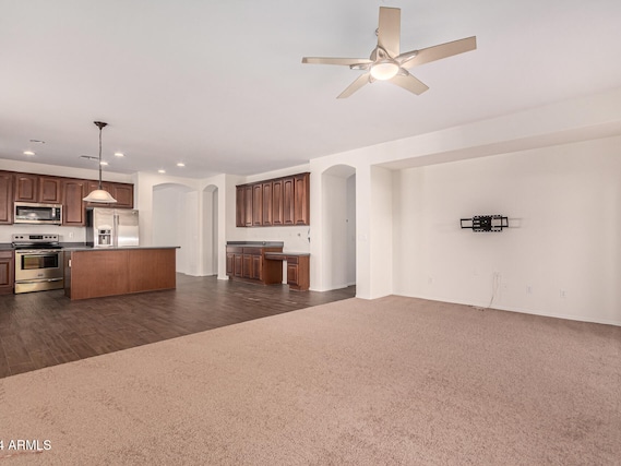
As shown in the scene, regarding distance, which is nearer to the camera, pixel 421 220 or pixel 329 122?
pixel 329 122

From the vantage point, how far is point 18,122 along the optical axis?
4901 millimetres

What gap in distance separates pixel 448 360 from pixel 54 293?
7581 millimetres

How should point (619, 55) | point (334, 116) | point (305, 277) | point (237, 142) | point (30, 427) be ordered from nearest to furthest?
point (30, 427) → point (619, 55) → point (334, 116) → point (237, 142) → point (305, 277)

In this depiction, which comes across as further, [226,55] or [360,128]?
[360,128]

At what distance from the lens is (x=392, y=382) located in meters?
2.68

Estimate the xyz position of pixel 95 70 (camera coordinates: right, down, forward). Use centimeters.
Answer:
(-205, -156, 333)

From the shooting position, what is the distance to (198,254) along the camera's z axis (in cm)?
983

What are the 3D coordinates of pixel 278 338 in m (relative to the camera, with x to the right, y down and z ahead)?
(-0.35, 1.18, 3.81)

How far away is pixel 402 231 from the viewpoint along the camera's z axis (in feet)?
21.2

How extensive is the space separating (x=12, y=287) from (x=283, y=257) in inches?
210

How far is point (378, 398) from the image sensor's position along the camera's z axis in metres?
2.42

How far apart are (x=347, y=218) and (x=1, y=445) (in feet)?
22.1

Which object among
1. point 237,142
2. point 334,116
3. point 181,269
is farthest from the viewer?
point 181,269

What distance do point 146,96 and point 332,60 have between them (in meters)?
2.55

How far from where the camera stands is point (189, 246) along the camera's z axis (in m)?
10.4

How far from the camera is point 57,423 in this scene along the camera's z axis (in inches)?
85.2

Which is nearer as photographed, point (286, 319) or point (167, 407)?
point (167, 407)

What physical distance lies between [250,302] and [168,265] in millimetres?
2460

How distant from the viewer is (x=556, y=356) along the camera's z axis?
3189 mm

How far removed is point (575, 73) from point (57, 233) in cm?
986

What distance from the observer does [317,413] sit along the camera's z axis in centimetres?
224

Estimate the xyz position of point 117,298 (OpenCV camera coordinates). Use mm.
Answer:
(-3489, 1185, 6275)
